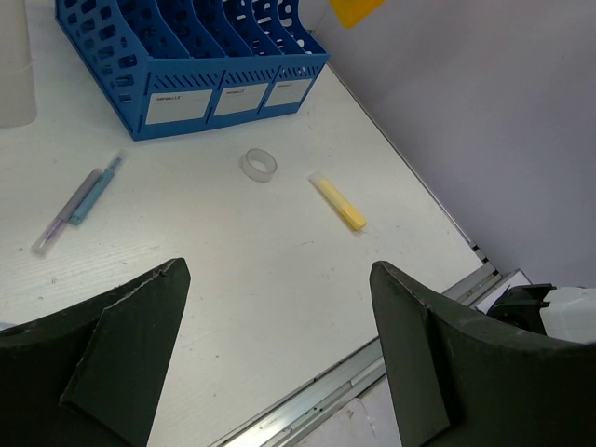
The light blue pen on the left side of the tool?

Yes.

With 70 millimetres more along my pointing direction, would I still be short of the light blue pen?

Yes.

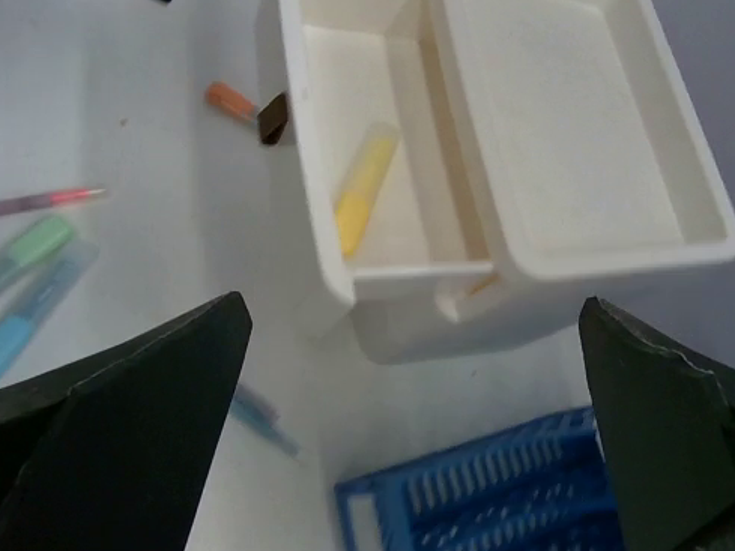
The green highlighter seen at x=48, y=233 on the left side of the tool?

Yes.

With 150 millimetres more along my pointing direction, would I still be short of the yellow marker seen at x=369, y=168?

Yes.

